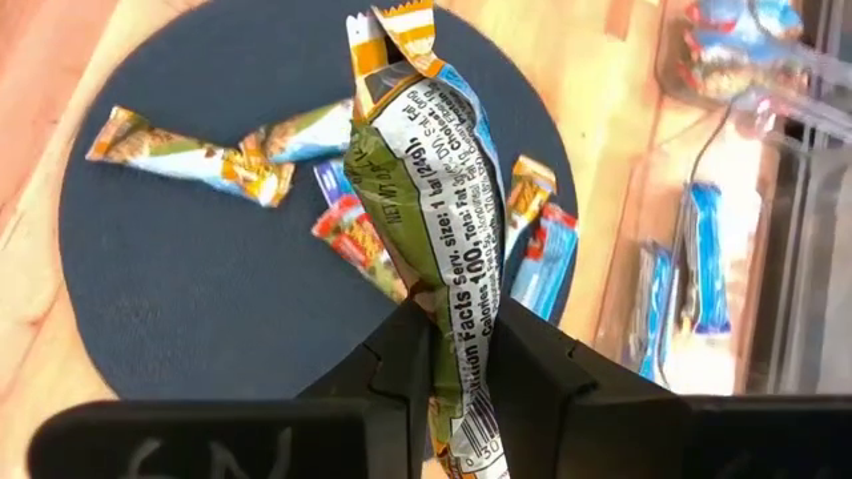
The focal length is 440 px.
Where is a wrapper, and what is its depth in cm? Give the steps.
Location: (137, 145)
Edge pixels: (101, 132), (291, 182)
Apparent size = sqrt((291 - 101)**2 + (182 - 132)**2) = 196 px
True size ~ 13.2 cm
Distance = focal length * true size / apparent size = 440 * 13.2 / 196 = 29.6 cm
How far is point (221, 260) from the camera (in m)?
0.30
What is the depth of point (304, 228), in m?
0.32
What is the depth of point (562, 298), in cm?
34.8
